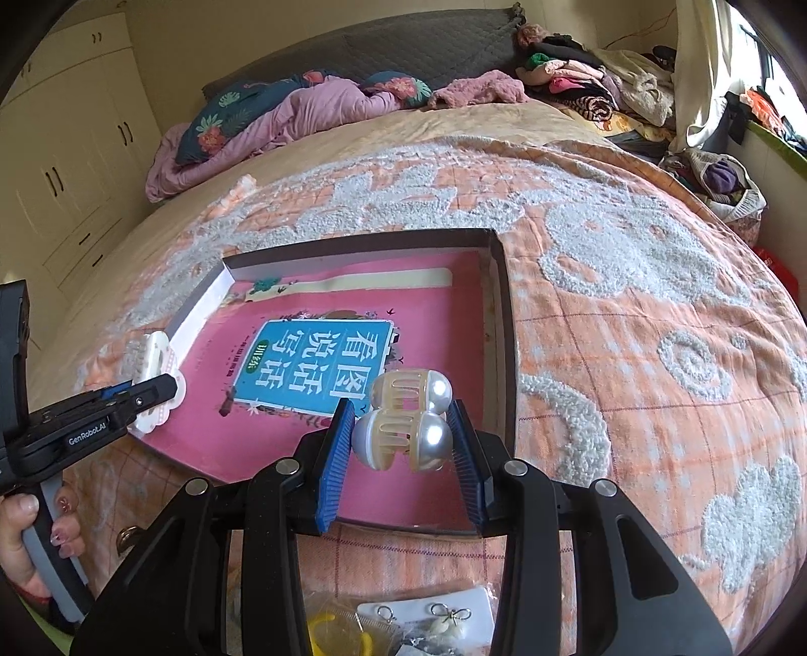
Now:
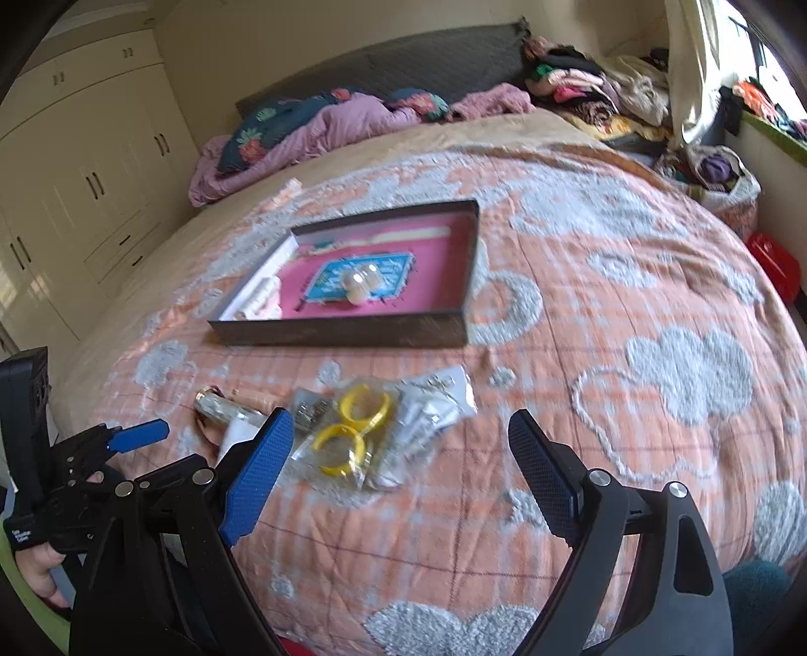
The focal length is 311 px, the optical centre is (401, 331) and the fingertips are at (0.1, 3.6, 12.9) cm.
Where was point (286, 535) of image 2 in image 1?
out of view
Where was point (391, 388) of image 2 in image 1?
[371, 622]
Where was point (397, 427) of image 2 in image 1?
out of view
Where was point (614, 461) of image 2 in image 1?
out of view
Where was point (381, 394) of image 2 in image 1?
[358, 633]
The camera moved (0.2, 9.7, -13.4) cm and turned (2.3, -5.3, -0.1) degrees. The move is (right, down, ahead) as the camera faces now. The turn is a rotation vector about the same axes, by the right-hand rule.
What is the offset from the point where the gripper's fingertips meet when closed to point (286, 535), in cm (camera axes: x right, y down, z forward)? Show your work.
Match in image 1: out of view, so can't triangulate
Depth by eye ≈ 17.4 cm
Right of the camera ≈ -8.2 cm
Down from the camera ≈ 14.5 cm
Offset = (right, down, depth) - fingertips = (-8.2, 14.5, 17.4) - (0.1, 3.6, 12.9) = (-8.3, 10.9, 4.5) cm
Between the fingers? no
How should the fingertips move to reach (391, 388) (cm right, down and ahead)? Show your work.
Match in image 1: (371, 622)
Lens distortion: too large to triangulate
Depth by eye ≈ 22.6 cm
Right of the camera = (x - centre x) × depth / focal length = (391 - 401) × 22.6 / 311 = -0.7 cm
Down from the camera = (y - centre y) × depth / focal length = (388 - 331) × 22.6 / 311 = 4.1 cm
Offset = (right, down, depth) - fingertips = (-0.7, 4.1, 22.6) - (0.1, 3.6, 12.9) = (-0.8, 0.5, 9.7) cm
Between the fingers? no
